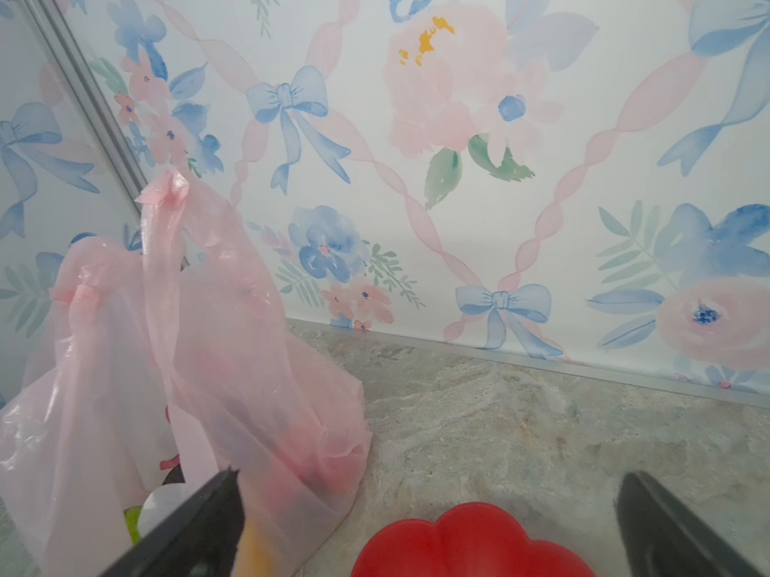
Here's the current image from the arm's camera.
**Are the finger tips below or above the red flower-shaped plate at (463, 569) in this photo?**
Above

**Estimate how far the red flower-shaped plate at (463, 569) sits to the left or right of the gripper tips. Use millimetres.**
Right 33mm

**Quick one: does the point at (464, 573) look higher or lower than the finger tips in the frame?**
Lower

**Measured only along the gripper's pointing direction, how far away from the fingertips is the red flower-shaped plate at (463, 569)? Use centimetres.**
14.6cm

